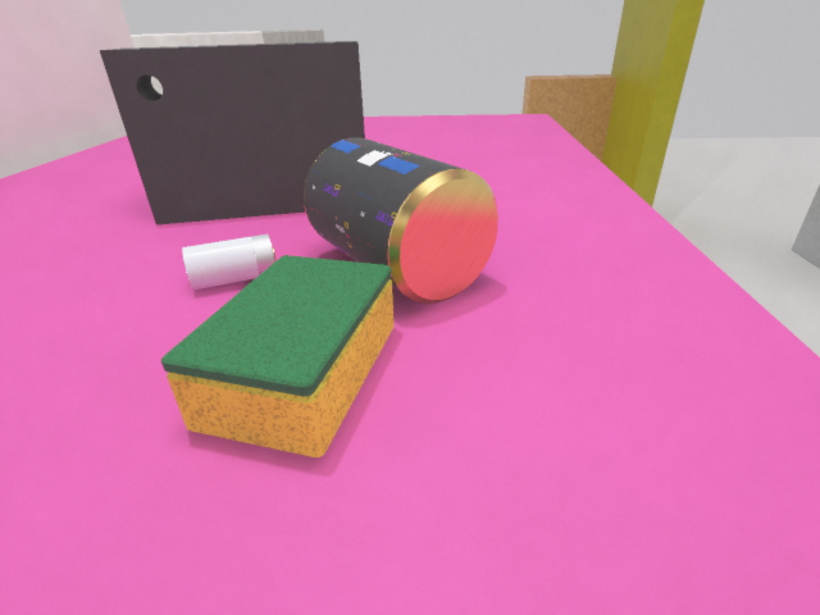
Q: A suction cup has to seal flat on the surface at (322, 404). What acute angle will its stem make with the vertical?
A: approximately 90°
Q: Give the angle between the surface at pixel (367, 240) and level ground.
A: approximately 86°
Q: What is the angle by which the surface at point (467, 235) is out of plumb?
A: approximately 0°
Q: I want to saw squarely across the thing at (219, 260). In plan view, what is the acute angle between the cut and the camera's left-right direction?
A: approximately 69°
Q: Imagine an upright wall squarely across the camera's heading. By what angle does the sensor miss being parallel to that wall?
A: approximately 31°
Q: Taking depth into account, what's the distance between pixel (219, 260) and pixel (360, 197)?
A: approximately 4in
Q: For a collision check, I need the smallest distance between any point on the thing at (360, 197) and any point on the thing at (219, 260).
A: approximately 1in
